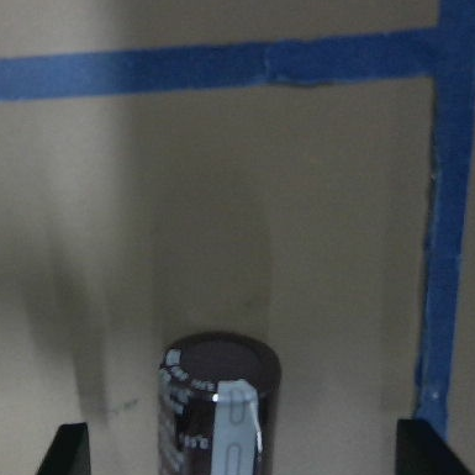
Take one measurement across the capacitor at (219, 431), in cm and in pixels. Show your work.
Real span: about 2.7 cm
Opposite edges: (160, 430), (273, 432)
Span in pixels = sqrt((273 - 160)^2 + (432 - 430)^2) = 113 px
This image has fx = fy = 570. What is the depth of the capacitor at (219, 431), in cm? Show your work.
Depth = focal length * real span / span in pixels = 570 * 2.7 / 113 = 13.6 cm
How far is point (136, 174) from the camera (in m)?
0.141
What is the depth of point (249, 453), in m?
0.132
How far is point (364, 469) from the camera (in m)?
0.165
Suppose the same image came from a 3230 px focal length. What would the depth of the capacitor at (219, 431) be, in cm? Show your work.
Depth = focal length * real span / span in pixels = 3230 * 2.7 / 113 = 77.2 cm
